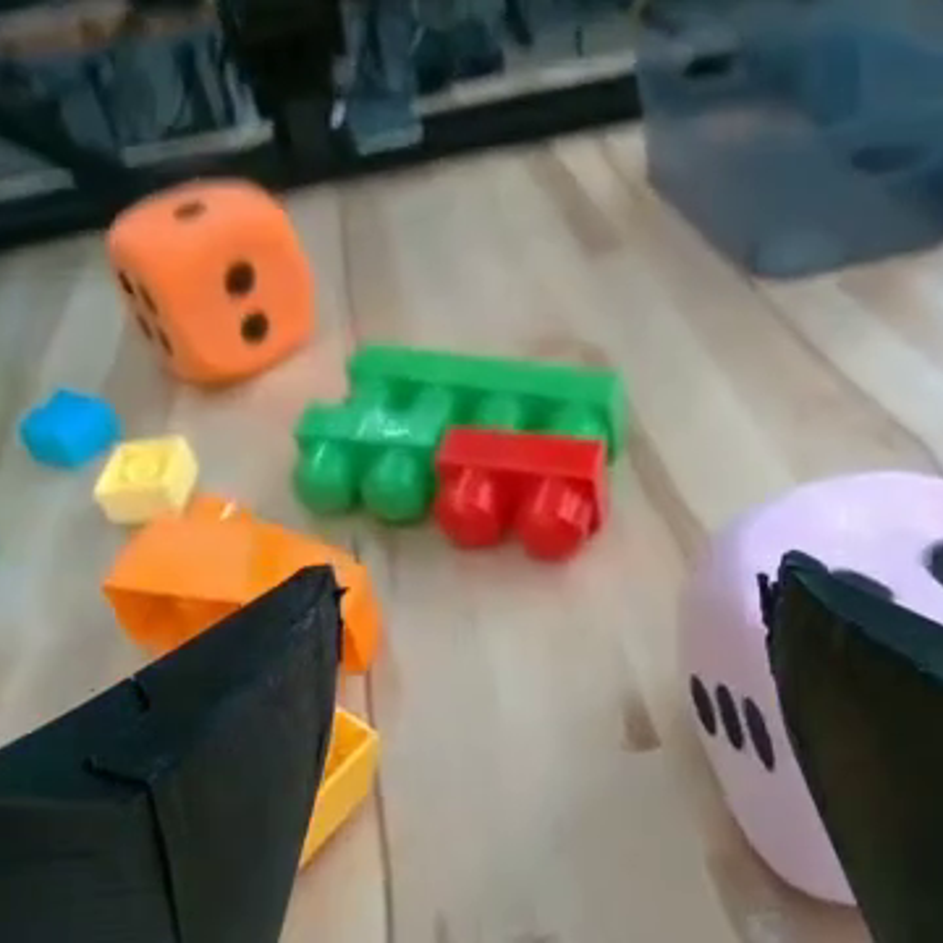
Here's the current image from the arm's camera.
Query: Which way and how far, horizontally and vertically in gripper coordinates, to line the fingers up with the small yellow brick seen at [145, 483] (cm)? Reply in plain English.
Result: You'd move 15 centimeters to the left and 8 centimeters down.
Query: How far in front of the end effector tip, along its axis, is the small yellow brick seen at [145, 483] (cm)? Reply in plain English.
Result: I'd say 24 centimeters.
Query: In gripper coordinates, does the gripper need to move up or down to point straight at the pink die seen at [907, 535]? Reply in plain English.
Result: In the gripper's frame, pointing straight at the pink die seen at [907, 535] requires the gripper to move down.
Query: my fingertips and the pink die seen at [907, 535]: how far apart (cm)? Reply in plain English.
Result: Close to 13 centimeters.
